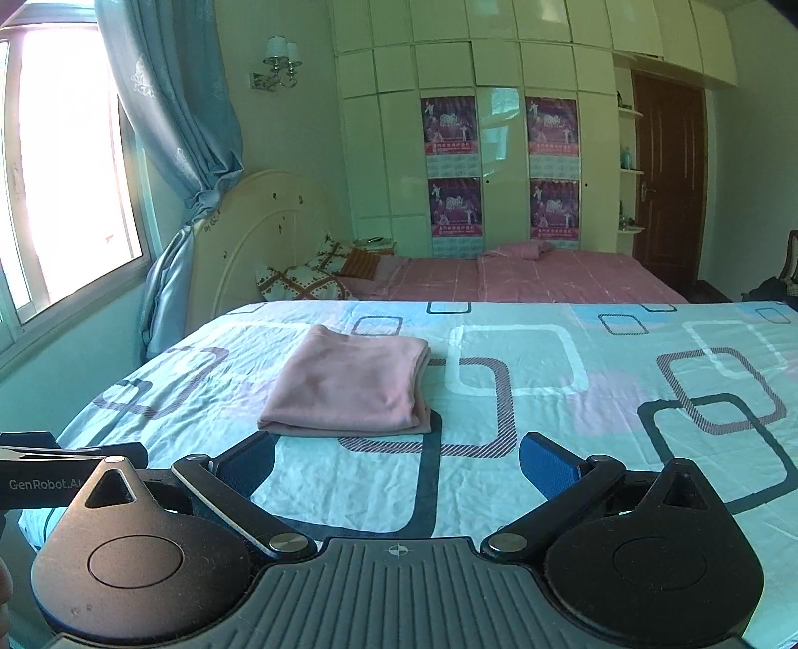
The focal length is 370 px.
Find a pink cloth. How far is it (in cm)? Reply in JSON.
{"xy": [342, 386], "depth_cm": 53.2}
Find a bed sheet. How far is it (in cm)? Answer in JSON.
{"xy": [641, 384], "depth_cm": 51.8}
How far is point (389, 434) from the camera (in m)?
0.48
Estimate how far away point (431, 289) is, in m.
1.79
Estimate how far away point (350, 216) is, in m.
2.75
